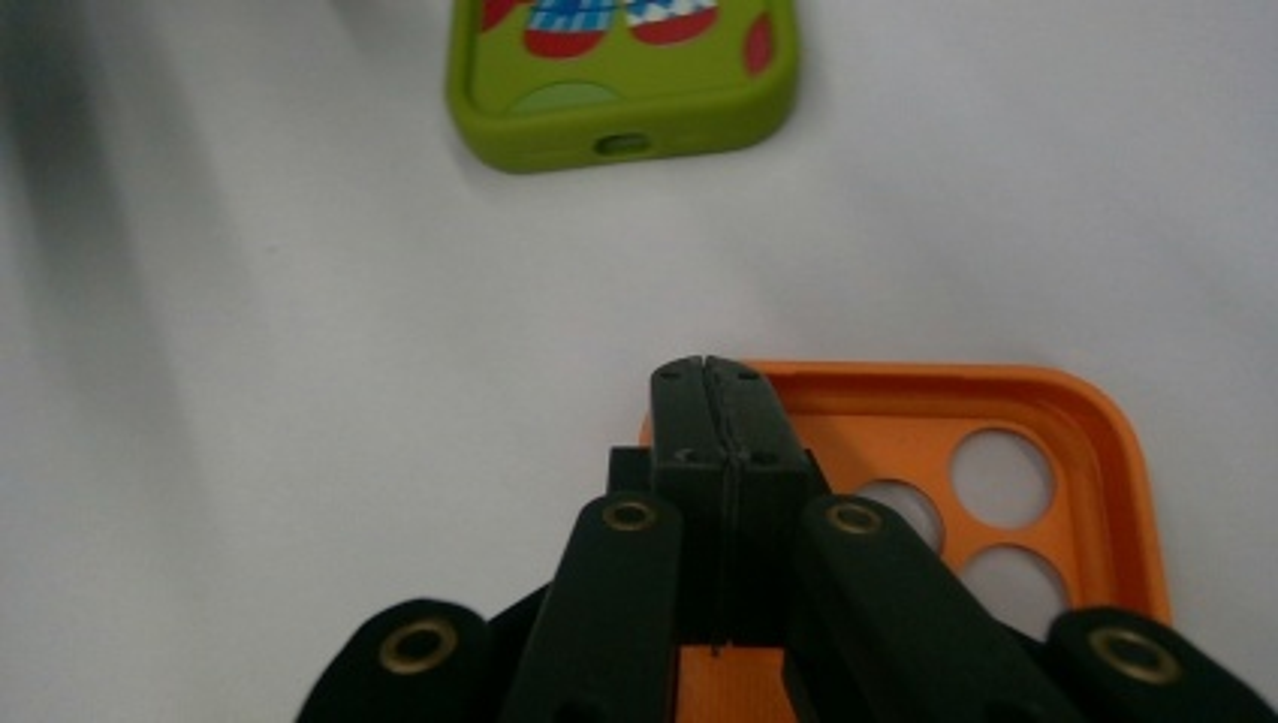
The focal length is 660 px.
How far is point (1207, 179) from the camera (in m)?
0.122
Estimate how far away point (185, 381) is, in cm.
14.1
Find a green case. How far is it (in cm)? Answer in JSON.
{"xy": [592, 82], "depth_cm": 13.6}
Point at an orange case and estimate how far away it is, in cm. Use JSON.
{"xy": [884, 417], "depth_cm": 9.8}
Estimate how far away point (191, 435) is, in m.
0.136
